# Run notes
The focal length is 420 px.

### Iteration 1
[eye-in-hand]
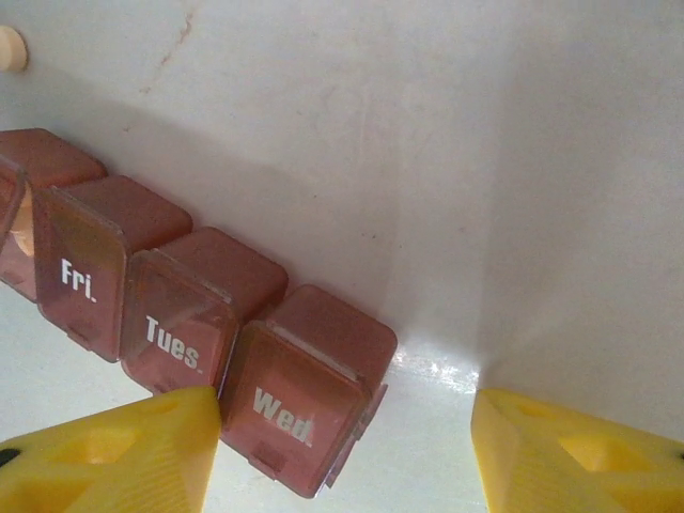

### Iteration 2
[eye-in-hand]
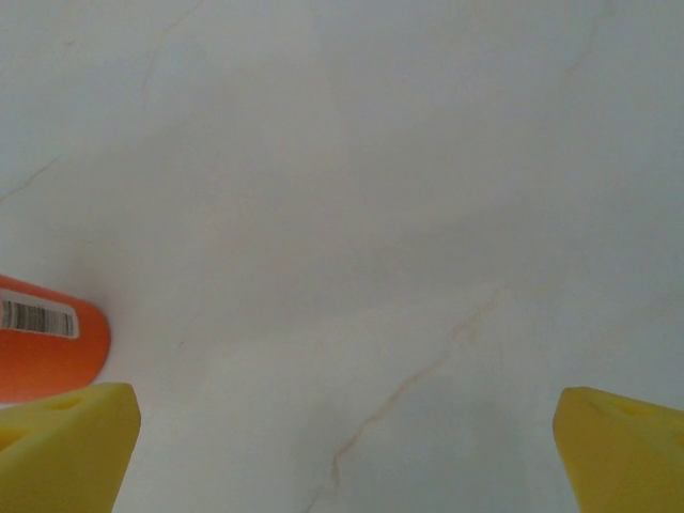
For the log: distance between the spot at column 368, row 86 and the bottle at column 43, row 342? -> 202 millimeters.
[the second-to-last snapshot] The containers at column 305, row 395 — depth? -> 81 millimeters.
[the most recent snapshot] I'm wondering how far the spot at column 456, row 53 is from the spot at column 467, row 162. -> 70 millimeters.
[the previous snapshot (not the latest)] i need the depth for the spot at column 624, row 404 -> 82 millimeters.
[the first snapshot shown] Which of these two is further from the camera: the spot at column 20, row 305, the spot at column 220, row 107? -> The spot at column 20, row 305.
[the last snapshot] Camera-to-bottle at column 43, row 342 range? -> 174 millimeters.
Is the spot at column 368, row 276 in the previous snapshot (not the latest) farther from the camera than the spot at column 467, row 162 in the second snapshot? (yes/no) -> No.
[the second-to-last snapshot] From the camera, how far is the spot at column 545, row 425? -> 72 millimeters.
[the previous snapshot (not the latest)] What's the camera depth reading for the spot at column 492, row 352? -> 89 millimeters.
